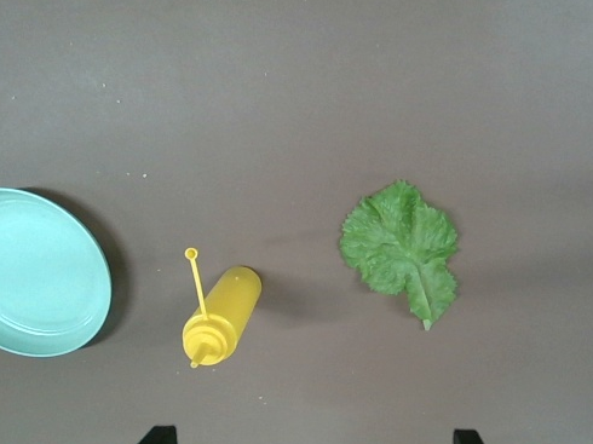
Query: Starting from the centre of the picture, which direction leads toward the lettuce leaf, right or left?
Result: right
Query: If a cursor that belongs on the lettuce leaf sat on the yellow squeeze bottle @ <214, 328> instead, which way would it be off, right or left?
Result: left
